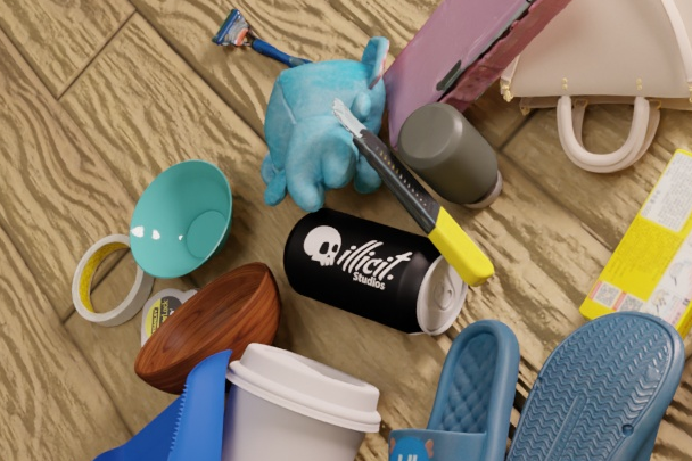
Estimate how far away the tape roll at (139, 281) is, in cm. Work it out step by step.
Opposite edges: (112, 234), (112, 326)
Physical size across the view ≈ 9.4 cm
Size in the image = 326 − 234 = 92 px
Focal length ≈ 1040 px
Distance = focal length × physical size ÷ size in the image = 1040 × 9.4 ÷ 92 = 106.3 cm
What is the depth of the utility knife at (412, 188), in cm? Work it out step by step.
Opposite edges: (332, 106), (486, 281)
Physical size across the view ≈ 18.6 cm
Size in the image = √((486 − 332)² + (281 − 106)²) = 233 px
Distance = focal length × physical size ÷ size in the image = 1040 × 18.6 ÷ 233 = 83.0 cm
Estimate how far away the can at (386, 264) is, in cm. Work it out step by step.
Opposite edges: (286, 239), (464, 303)
Physical size across the view ≈ 15.9 cm
Size in the image = √((464 − 286)² + (303 − 239)²) = 189 px
Distance = focal length × physical size ÷ size in the image = 1040 × 15.9 ÷ 189 = 87.5 cm
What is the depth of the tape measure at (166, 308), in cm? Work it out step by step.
Opposite edges: (141, 344), (196, 290)
Physical size across the view ≈ 7.5 cm
Size in the image = √((196 − 141)² + (344 − 290)²) = 77 px
Distance = focal length × physical size ÷ size in the image = 1040 × 7.5 ÷ 77 = 101.3 cm
